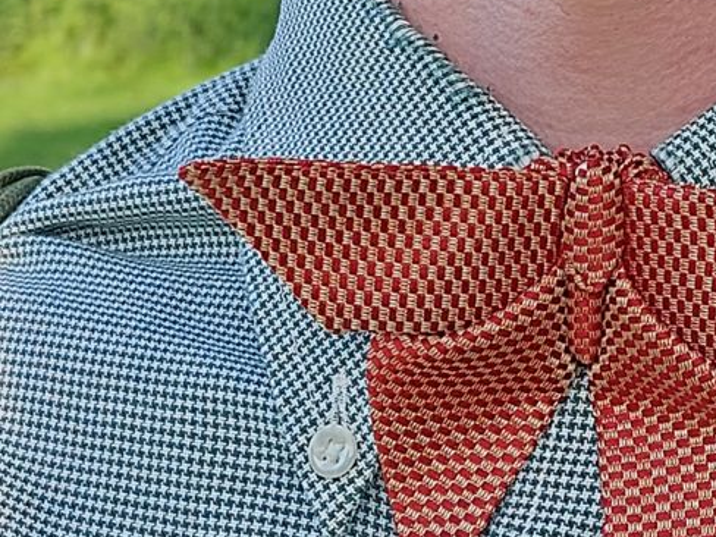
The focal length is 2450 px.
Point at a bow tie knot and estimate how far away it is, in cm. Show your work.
Location: (592, 236)
Edges: (580, 360), (600, 148)
Apparent span = √((600 - 580)² + (360 - 148)²) = 213 px
True span ≈ 3.8 cm
Distance from the camera = focal length · true span / apparent span = 2450 · 3.8 / 213 = 43.7 cm
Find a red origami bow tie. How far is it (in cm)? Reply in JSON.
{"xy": [567, 305], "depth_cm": 44.8}
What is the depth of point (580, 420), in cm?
45.1
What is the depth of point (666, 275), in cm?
44.7
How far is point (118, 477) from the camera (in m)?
0.468
